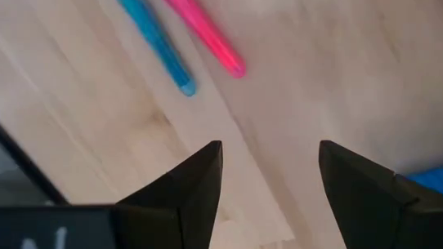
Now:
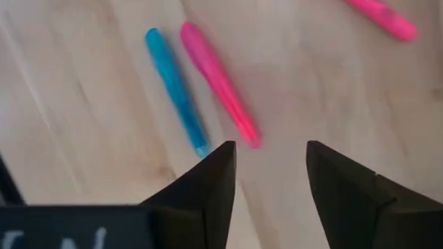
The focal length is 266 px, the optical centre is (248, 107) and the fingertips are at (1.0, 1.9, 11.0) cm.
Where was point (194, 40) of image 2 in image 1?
out of view
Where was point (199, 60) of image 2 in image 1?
out of view
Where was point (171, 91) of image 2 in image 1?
[143, 28]
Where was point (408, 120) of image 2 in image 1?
[398, 22]
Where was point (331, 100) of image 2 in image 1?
[314, 14]
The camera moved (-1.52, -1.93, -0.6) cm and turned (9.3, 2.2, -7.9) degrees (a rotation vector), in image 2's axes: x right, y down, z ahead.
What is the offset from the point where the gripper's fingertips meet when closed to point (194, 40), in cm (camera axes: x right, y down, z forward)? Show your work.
Match in image 1: out of view, so can't triangulate
Estimated depth ≈ 15.9 cm
Right of the camera = (x − centre x) × depth ÷ focal length = (194 − 248) × 15.9 ÷ 266 = -3.2 cm
Down from the camera = (y − centre y) × depth ÷ focal length = (40 − 107) × 15.9 ÷ 266 = -4.0 cm
Offset = (right, down, depth) − fingertips = (-3.2, -4.0, 15.9) − (1.0, 1.9, 11.0) = (-4.2, -5.9, 4.9) cm
Between the fingers? no
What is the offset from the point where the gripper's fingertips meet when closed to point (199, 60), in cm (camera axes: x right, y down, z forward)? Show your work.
Match in image 1: out of view, so can't triangulate
Estimated depth ≈ 16.1 cm
Right of the camera = (x − centre x) × depth ÷ focal length = (199 − 248) × 16.1 ÷ 266 = -3.0 cm
Down from the camera = (y − centre y) × depth ÷ focal length = (60 − 107) × 16.1 ÷ 266 = -2.8 cm
Offset = (right, down, depth) − fingertips = (-3.0, -2.8, 16.1) − (1.0, 1.9, 11.0) = (-4.0, -4.7, 5.1) cm
Between the fingers? no
